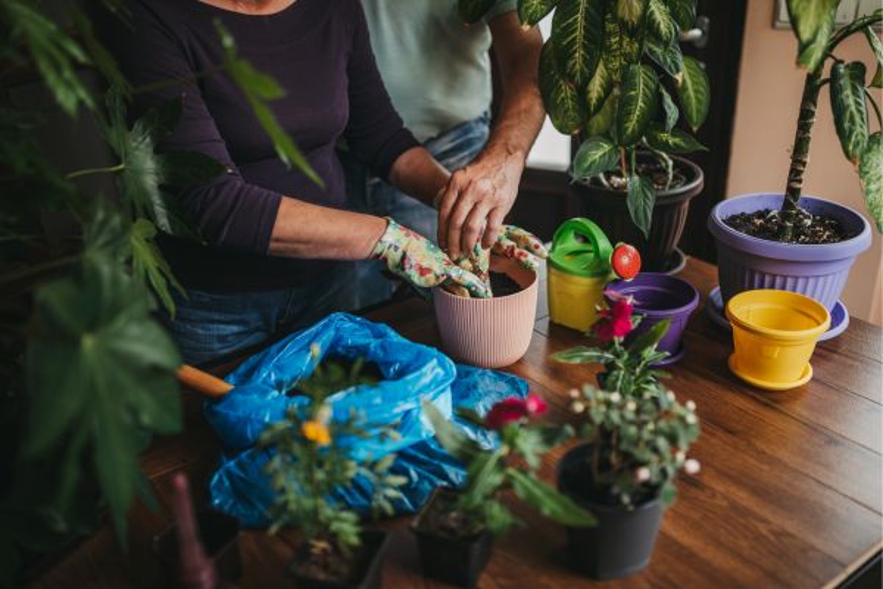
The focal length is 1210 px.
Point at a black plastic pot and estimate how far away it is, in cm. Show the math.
Location: (612, 526)
Edge pixels: (564, 455), (635, 572)
Apparent span = sqrt((635 - 564)**2 + (572 - 455)**2) = 137 px
Real span ~ 14.1 cm
Depth = focal length * real span / apparent span = 1210 * 14.1 / 137 = 124.5 cm
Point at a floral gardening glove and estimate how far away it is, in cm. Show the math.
Location: (423, 261)
Edge pixels: (380, 239), (489, 296)
Apparent span = sqrt((489 - 380)**2 + (296 - 239)**2) = 123 px
Real span ~ 16.5 cm
Depth = focal length * real span / apparent span = 1210 * 16.5 / 123 = 162.3 cm
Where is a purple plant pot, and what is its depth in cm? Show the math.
Location: (785, 256)
Edge pixels: (717, 248), (867, 248)
Apparent span = 867 - 717 = 150 px
Real span ~ 20.2 cm
Depth = focal length * real span / apparent span = 1210 * 20.2 / 150 = 162.9 cm
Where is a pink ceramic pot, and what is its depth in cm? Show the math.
Location: (489, 320)
Edge pixels: (445, 352), (537, 286)
Apparent span = sqrt((537 - 445)**2 + (352 - 286)**2) = 113 px
Real span ~ 14.8 cm
Depth = focal length * real span / apparent span = 1210 * 14.8 / 113 = 158.5 cm
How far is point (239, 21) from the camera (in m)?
1.664
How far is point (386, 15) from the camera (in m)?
1.986
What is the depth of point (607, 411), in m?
1.249
